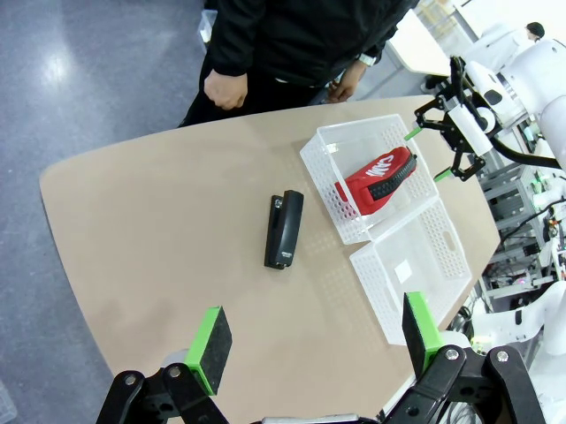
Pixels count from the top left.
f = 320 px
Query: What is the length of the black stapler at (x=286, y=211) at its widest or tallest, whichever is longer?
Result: 118 mm
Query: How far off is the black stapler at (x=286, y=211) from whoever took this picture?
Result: 469 mm
